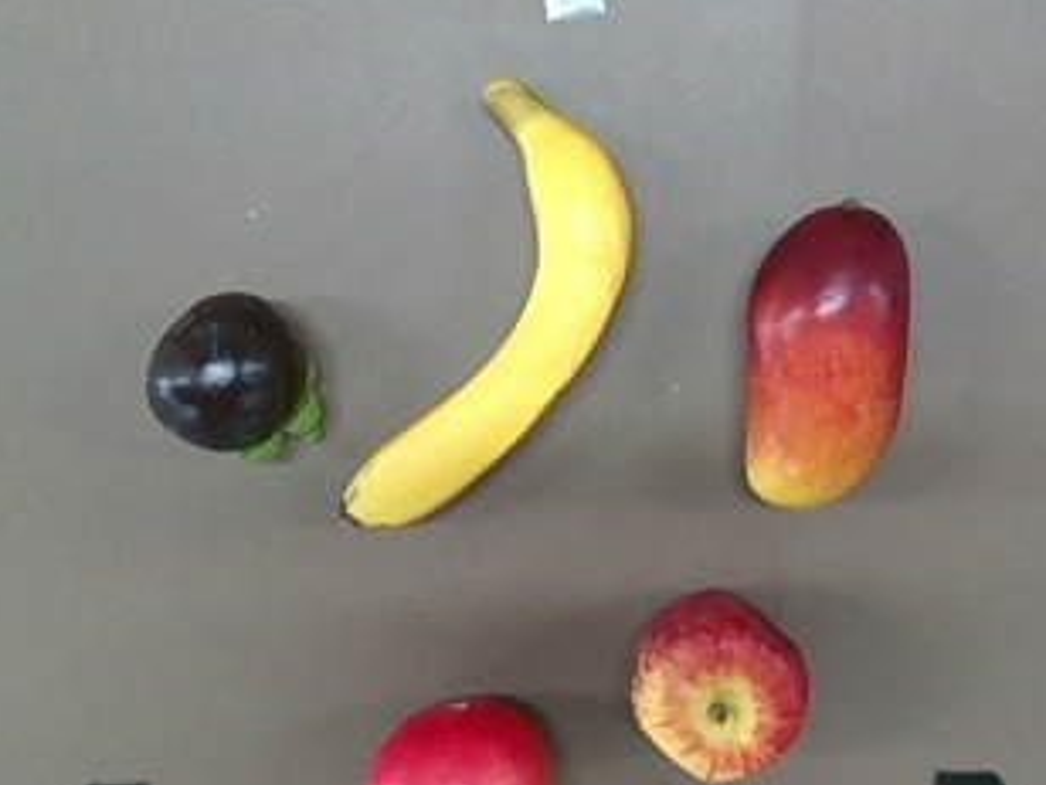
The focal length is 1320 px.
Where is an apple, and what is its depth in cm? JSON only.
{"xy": [718, 677], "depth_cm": 50.3}
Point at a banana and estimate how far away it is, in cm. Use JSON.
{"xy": [446, 450], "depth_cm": 52.5}
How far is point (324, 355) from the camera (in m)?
0.56
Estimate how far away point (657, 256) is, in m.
0.55
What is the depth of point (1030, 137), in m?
0.54
